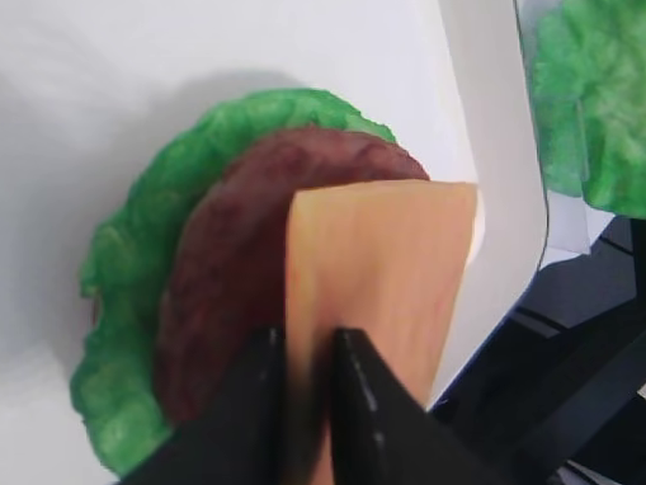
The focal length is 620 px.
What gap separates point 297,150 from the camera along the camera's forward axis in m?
0.14

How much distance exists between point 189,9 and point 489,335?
17.7 centimetres

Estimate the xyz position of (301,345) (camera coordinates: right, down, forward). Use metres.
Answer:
(-0.004, 0.018, 0.108)

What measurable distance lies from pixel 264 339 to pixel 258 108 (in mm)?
64

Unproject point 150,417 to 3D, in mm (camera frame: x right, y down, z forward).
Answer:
(-42, 42, 153)

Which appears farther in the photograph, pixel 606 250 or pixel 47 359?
pixel 606 250

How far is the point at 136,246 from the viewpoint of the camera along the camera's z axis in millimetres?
138

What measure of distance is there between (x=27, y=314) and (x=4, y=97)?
0.05 metres

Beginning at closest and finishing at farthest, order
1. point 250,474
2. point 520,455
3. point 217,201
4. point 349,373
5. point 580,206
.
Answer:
point 250,474 → point 349,373 → point 217,201 → point 580,206 → point 520,455

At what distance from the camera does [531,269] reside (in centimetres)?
26.7

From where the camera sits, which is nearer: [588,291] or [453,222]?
[453,222]

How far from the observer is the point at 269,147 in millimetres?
136

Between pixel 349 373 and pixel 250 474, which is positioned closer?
pixel 250 474

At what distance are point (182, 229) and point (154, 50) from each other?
0.05 metres

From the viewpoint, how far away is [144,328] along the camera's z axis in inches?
5.64

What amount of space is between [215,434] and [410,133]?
164 mm

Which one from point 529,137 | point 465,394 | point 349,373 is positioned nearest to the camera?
point 349,373

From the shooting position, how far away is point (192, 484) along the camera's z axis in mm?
69

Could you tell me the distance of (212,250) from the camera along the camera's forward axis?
131 millimetres

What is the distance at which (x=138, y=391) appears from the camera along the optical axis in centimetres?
14.8

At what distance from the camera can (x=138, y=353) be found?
14.5 centimetres

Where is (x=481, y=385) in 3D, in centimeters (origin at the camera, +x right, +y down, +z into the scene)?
(12.0, 10.8, 48.3)
